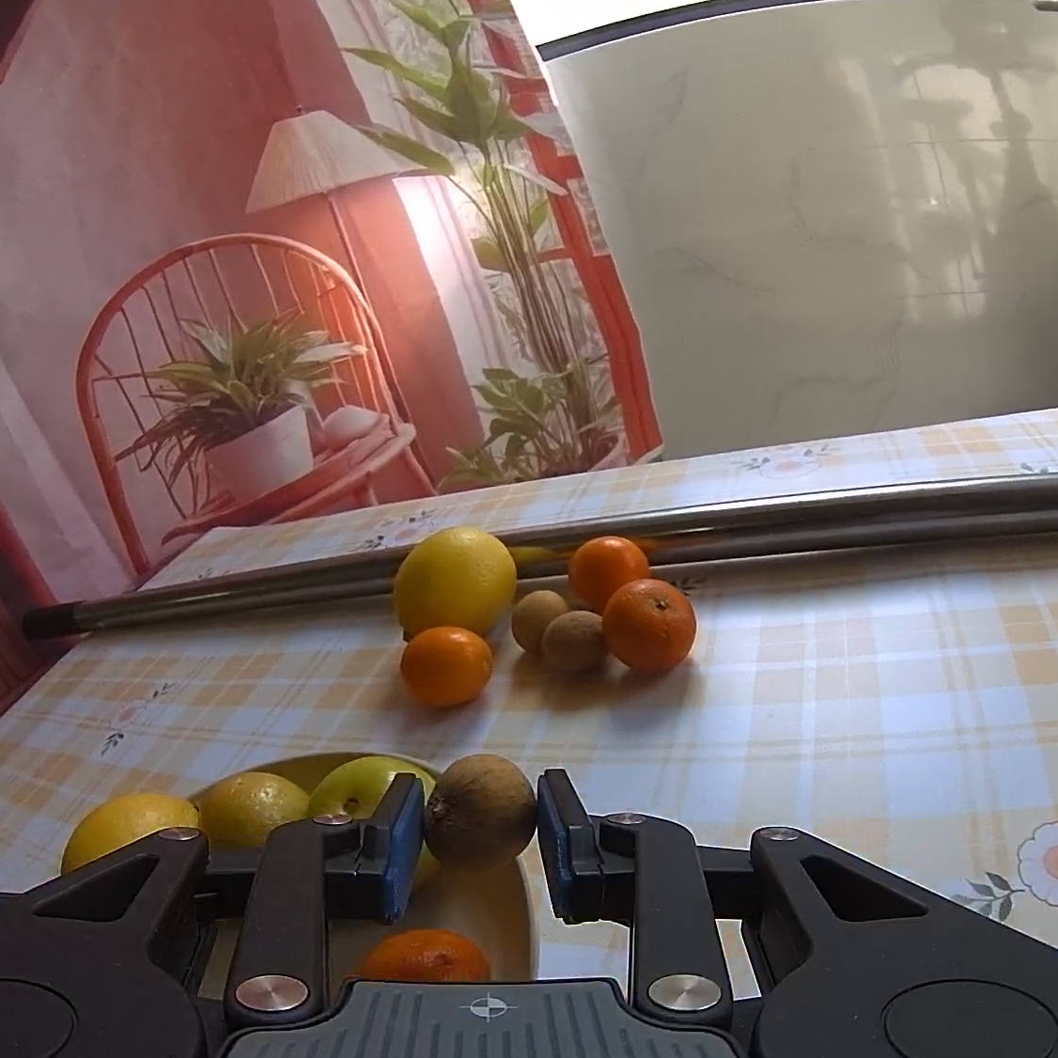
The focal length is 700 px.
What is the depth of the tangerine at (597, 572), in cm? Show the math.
Actual span ≈ 3.6 cm
Opposite edges: (573, 591), (636, 544)
Span in pixels = sqrt((636 - 573)^2 + (591 - 544)^2) = 79 px
Depth = focal length * actual span / span in pixels = 700 * 3.6 / 79 = 31.9 cm
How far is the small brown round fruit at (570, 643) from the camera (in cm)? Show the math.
Actual span ≈ 2.7 cm
Opposite edges: (542, 649), (604, 636)
Span in pixels = sqrt((604 - 542)^2 + (649 - 636)^2) = 63 px
Depth = focal length * actual span / span in pixels = 700 * 2.7 / 63 = 30.0 cm
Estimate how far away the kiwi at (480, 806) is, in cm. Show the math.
Actual span ≈ 2.2 cm
Opposite edges: (480, 754), (480, 870)
Span in pixels = 870 - 754 = 116 px
Depth = focal length * actual span / span in pixels = 700 * 2.2 / 116 = 13.3 cm
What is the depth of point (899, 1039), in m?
0.046
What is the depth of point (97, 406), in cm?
69.5
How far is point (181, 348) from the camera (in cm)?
73.8
